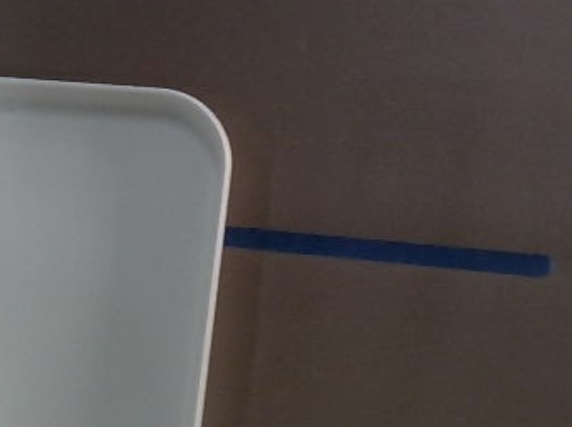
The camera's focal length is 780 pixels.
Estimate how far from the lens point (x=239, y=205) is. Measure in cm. It's roughly 35.6 centimetres from the lens.
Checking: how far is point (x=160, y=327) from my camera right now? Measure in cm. It's roughly 35.2 centimetres from the lens.
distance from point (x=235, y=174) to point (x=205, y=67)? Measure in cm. My estimate is 5.2 centimetres.
